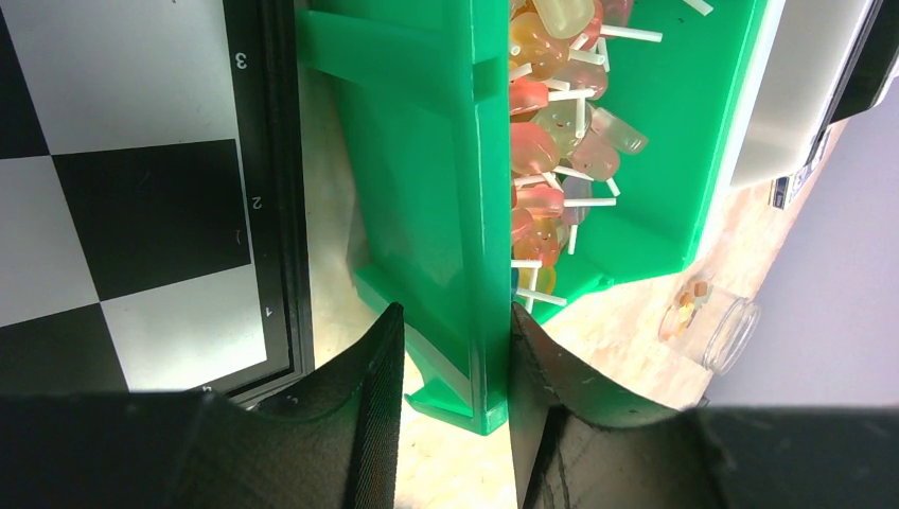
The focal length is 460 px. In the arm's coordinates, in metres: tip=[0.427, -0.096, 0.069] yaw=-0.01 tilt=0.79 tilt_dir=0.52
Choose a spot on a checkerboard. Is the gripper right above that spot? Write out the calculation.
Checkerboard: pixel (139, 312)
Where the gripper would land: (379, 260)
Offset right in the picture ≈ -0.079 m
Offset up in the picture ≈ 0.022 m, after correcting for the viewing angle (in raw pixels, the point is below the landing spot)
Picture right, in the arm's axes = (cos(yaw), sin(yaw)) = (cos(-0.01), sin(-0.01)) = (1.000, -0.010)
Picture up, in the arm's axes = (-sin(yaw), cos(yaw)) = (0.010, 1.000)
Move = offset right × picture right + offset up × picture up = -0.079 × (1.000, -0.010) + 0.022 × (0.010, 1.000) = (-0.079, 0.023) m
Target = tip + move = (0.427, -0.096) + (-0.079, 0.023) = (0.348, -0.073) m
Length of the move = √((-0.079)² + 0.023²) = 0.082 m
Lined up (within 0.02 m)? 0.082 ≥ 0.02, so no
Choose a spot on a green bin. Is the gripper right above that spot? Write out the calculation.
Green bin: pixel (413, 57)
Where the gripper would land: (379, 260)
Offset right in the picture ≈ -0.023 m, after correcting for the viewing angle (in raw pixels, the point is right of the landing spot)
Offset up in the picture ≈ 0.080 m
Picture right, in the arm's axes = (cos(yaw), sin(yaw)) = (cos(-0.01), sin(-0.01)) = (1.000, -0.010)
Picture up, in the arm's axes = (-sin(yaw), cos(yaw)) = (0.010, 1.000)
Move = offset right × picture right + offset up × picture up = -0.023 × (1.000, -0.010) + 0.080 × (0.010, 1.000) = (-0.022, 0.080) m
Target = tip + move = (0.427, -0.096) + (-0.022, 0.080) = (0.405, -0.016) m
Length of the move = √((-0.022)² + 0.080²) = 0.083 m
Lined up (within 0.02 m)? 0.083 ≥ 0.02, so no
